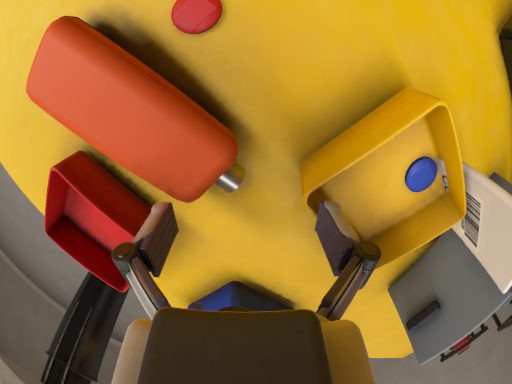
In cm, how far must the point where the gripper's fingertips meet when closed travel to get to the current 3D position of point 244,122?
7.0

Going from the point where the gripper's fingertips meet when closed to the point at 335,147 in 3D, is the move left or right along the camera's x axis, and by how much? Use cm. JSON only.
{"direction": "right", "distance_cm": 6.3}

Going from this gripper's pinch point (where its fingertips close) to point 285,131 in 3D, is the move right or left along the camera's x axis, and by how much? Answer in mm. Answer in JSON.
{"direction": "right", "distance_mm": 29}

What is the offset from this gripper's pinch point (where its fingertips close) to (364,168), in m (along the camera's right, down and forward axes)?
(0.099, -0.036, 0.023)

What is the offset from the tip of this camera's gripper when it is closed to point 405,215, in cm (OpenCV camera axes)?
(16.8, 0.9, 4.6)

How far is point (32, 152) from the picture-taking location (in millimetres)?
146

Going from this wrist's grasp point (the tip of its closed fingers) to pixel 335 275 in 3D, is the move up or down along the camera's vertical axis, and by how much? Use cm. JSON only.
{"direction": "down", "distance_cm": 3.0}

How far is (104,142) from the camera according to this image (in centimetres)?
10.2

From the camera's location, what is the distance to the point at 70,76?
7.1cm

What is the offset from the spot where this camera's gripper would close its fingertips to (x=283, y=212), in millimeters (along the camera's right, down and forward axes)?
(32, 3, 57)

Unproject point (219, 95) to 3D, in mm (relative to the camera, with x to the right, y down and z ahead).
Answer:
(-27, -71, 139)

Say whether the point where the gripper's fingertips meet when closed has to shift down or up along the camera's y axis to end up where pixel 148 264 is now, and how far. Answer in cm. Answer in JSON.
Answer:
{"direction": "down", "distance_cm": 2.3}

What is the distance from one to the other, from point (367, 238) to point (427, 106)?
0.528ft

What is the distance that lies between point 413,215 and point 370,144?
131mm

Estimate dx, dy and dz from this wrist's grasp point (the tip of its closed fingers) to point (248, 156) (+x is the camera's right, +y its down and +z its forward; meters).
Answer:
(0.001, -0.045, 0.029)

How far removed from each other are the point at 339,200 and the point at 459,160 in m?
0.11

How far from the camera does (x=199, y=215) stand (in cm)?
19.3

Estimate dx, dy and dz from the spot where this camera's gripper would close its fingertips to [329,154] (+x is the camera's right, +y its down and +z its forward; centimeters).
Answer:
(5.8, -4.2, 0.1)

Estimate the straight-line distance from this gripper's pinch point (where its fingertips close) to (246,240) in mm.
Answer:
82

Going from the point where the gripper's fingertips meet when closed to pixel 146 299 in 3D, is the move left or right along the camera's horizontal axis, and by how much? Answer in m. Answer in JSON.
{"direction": "left", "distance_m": 0.040}
